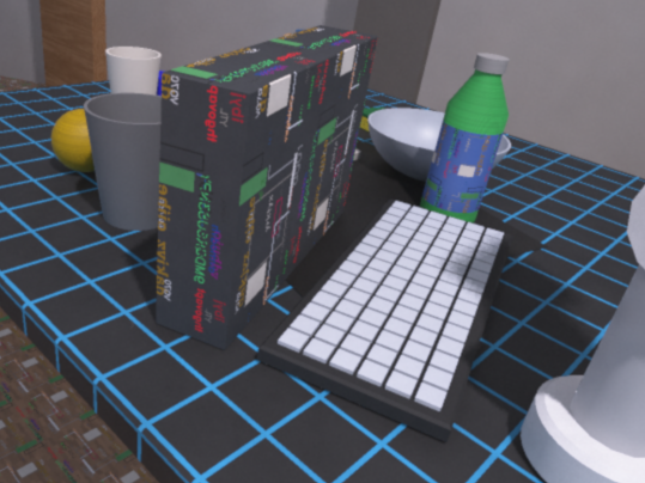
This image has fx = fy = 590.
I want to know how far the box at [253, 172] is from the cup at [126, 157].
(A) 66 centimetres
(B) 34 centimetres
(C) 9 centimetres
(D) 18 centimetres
D
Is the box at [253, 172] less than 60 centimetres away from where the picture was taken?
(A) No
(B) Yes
B
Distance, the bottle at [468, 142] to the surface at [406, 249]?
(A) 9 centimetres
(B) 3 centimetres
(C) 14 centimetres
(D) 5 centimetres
C
